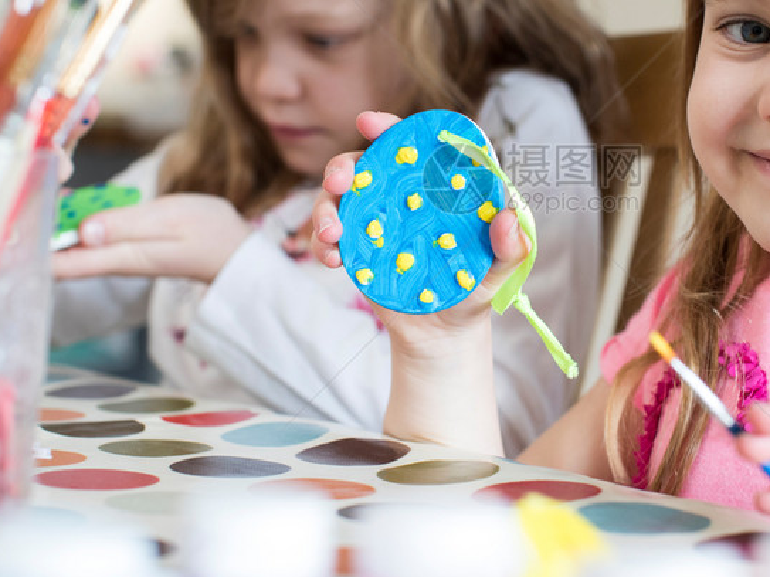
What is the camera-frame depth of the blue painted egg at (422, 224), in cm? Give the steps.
Edges: (423, 111), (423, 314)
Actual size across the line of sight ≈ 10.5 cm
Size in pixels = 314 - 111 = 203 px
Focal length ≈ 1100 px
Depth = focal length · actual size / size in pixels = 1100 · 10.5 / 203 = 56.9 cm
